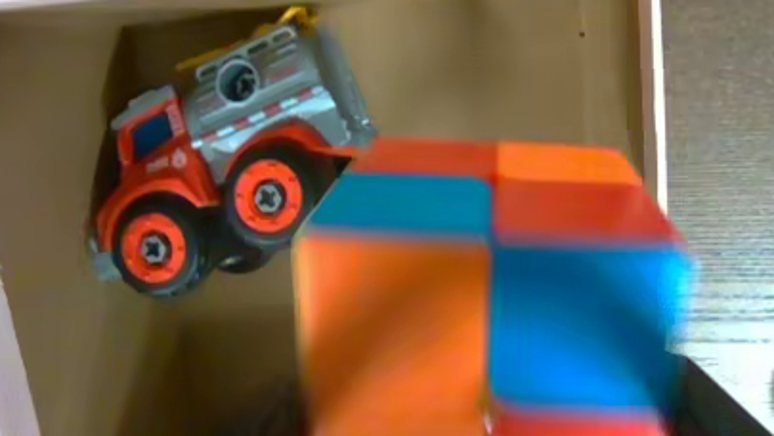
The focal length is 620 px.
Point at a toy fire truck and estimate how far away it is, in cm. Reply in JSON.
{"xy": [234, 152], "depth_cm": 20.0}
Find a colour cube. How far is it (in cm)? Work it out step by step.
Location: (497, 266)
Endpoints: (299, 326), (679, 326)
Apparent size = 679 - 299 = 380 px
True size: about 4.5 cm
Distance = focal length * true size / apparent size = 620 * 4.5 / 380 = 7.3 cm
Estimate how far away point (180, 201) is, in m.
0.199
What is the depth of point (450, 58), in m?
0.246
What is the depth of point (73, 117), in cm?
20.5
